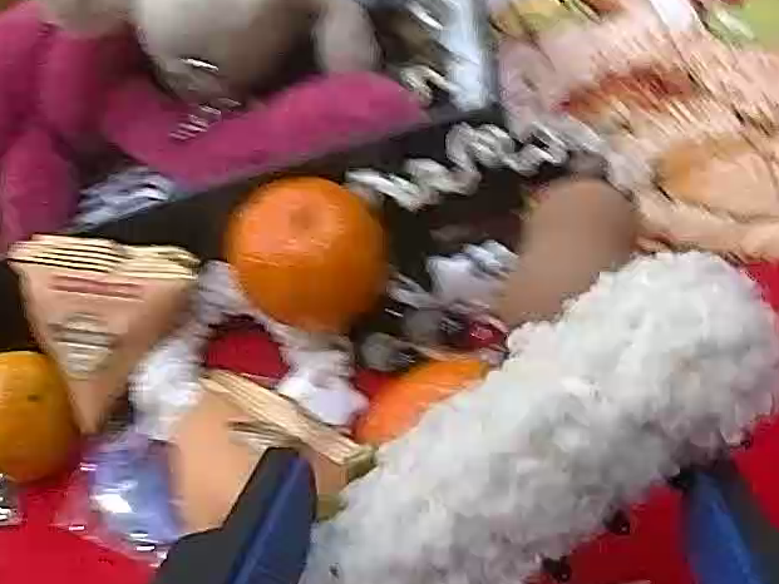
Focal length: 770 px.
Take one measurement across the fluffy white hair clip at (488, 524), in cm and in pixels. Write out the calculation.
True span ≈ 3.0 cm
Opposite edges: (405, 432), (536, 576)
Apparent span = √((536 - 405)² + (576 - 432)²) = 195 px
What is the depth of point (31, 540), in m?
0.186
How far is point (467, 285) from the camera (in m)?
0.196
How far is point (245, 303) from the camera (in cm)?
20.8
